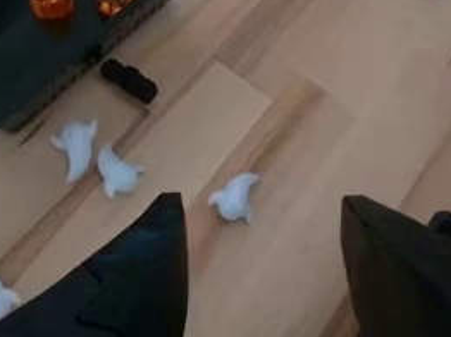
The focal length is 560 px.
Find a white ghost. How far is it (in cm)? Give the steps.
Position in the image: (231, 198)
Opposite edges: (228, 220), (237, 175)
Size in the image = √((237 − 228)² + (220 − 175)²) = 46 px
True size ≈ 2.5 cm
Depth = focal length × true size ÷ size in the image = 560 × 2.5 ÷ 46 = 30.4 cm
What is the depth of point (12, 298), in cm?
26.8
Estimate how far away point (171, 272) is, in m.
0.083
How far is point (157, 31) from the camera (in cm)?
33.7
